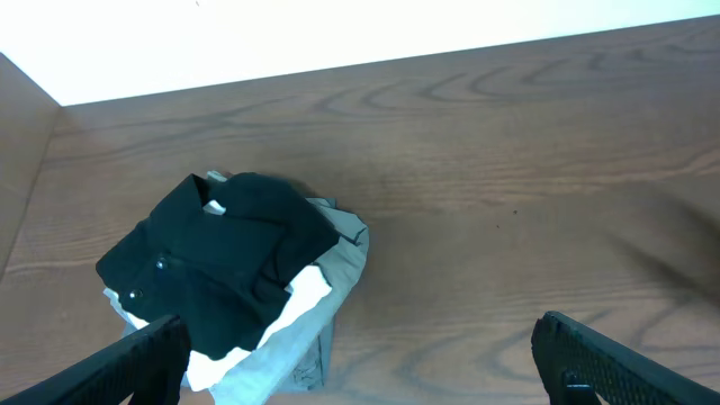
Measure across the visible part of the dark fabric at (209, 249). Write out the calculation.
Physical span ≈ 19.4 cm
Edges: (155, 207), (283, 306)
Span in pixels = sqrt((283 - 155)^2 + (306 - 207)^2) = 162 px
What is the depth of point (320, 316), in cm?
45.0
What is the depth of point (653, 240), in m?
0.532
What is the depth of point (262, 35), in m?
0.650
